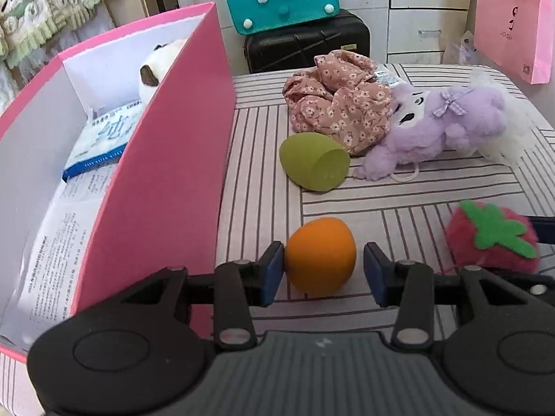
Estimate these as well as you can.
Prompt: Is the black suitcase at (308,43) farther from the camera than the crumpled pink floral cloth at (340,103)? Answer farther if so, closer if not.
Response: farther

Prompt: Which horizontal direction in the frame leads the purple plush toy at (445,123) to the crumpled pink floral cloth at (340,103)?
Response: left

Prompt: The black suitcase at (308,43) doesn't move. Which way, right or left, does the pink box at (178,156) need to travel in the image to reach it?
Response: right

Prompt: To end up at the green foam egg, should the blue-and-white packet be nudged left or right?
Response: right

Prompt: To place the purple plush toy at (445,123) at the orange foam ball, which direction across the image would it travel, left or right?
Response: left

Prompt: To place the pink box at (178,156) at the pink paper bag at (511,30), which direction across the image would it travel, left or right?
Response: right

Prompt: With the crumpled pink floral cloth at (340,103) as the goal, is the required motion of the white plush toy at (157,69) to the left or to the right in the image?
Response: right

